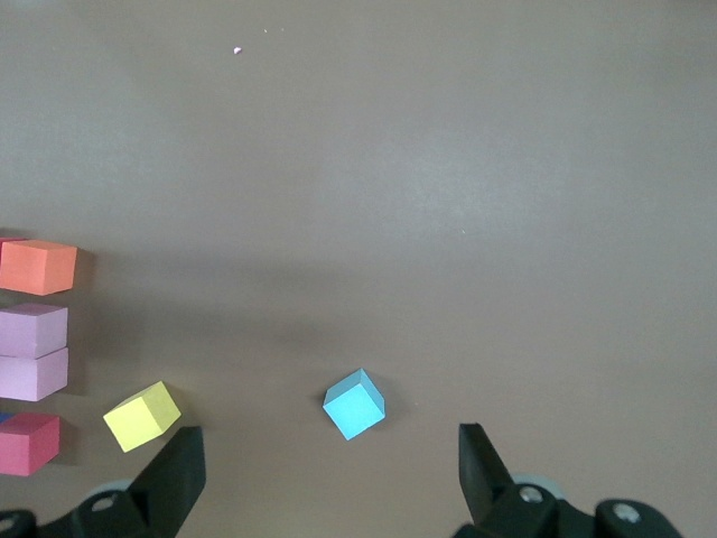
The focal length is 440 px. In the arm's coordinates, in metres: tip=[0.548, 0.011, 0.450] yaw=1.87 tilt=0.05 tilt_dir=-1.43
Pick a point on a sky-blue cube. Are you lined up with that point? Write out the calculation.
Sky-blue cube: at (354, 406)
Where the gripper would land: (365, 278)
Gap right in the image ≈ -0.015 m
Gap up in the image ≈ -0.165 m
Image right, in the arm's axes = (cos(yaw), sin(yaw)) = (cos(1.87), sin(1.87)) = (-0.295, 0.956)
Image up, in the arm's axes = (-sin(yaw), cos(yaw)) = (-0.956, -0.295)
Move = gap right × image right + gap up × image up = -0.015 × (-0.295, 0.956) + (-0.165) × (-0.956, -0.295) = (0.162, 0.034) m
New position = tip + move = (0.548, 0.011) + (0.162, 0.034) = (0.710, 0.045) m
Length of the move = √(0.162² + 0.034²) = 0.166 m
Lined up (within 0.02 m)? 0.166 ≥ 0.02, so no
